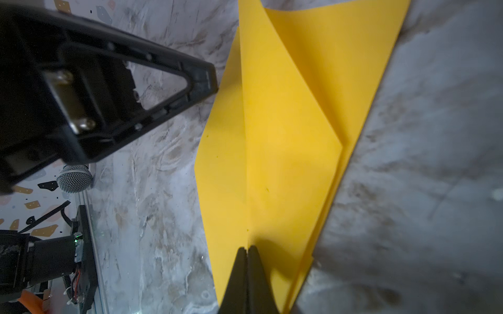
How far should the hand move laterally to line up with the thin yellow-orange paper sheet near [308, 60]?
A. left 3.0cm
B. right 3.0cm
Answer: B. right 3.0cm
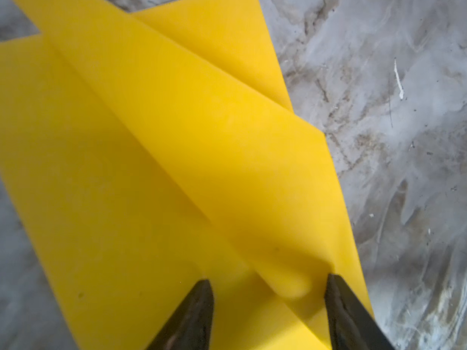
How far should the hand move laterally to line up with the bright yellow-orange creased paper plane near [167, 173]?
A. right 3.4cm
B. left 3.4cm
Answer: B. left 3.4cm
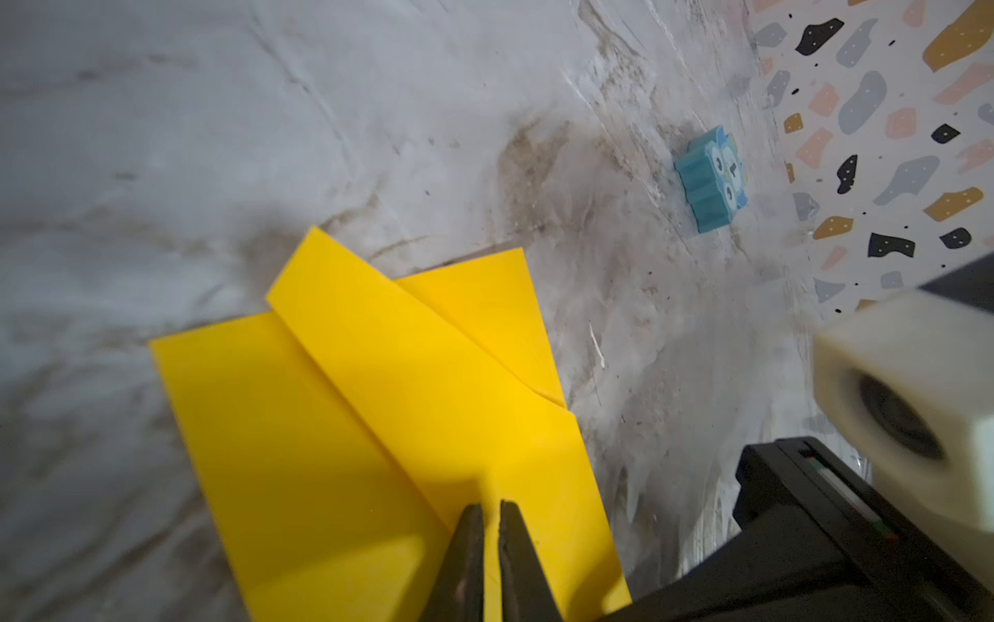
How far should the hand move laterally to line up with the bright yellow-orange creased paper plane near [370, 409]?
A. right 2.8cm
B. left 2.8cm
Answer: B. left 2.8cm
